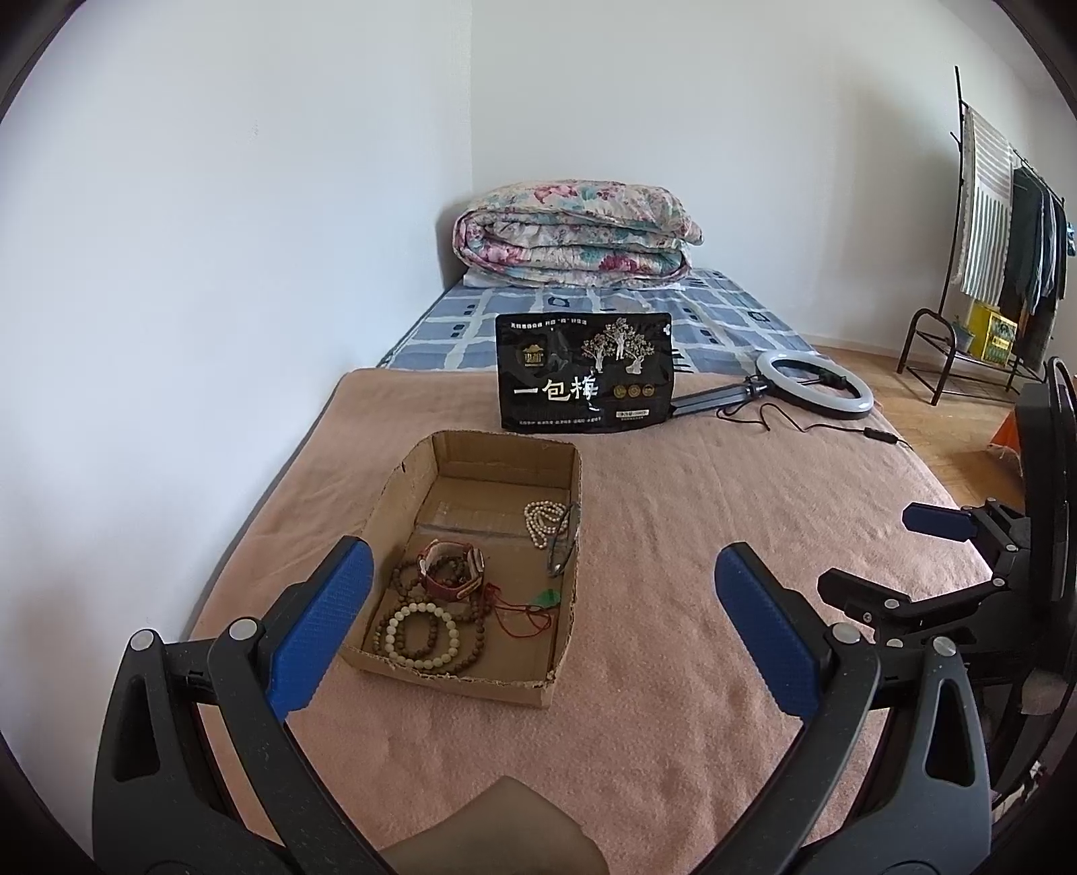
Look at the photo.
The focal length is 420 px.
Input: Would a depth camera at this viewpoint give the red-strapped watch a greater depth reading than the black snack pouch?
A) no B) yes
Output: A)
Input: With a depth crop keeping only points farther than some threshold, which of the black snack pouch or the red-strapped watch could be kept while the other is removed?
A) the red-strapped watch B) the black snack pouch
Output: B)
